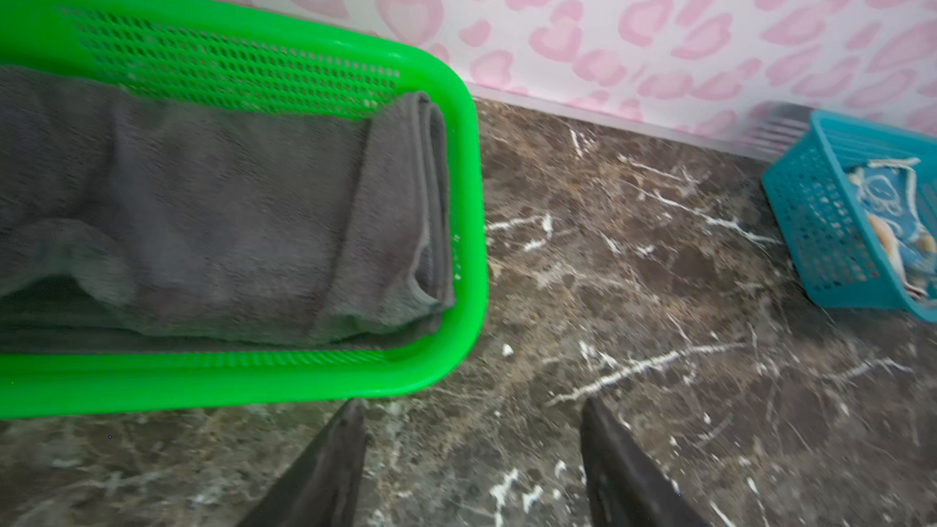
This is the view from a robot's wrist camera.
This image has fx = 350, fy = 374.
To sit at the horizontal centre of the frame, the cloth at <232, 226> should move right.
To avoid the green basket at <166, 44>, the gripper should sidestep right.
Along the image's vertical axis, the cloth at <232, 226> is displaced from the green basket at <166, 44> in this direction: down.
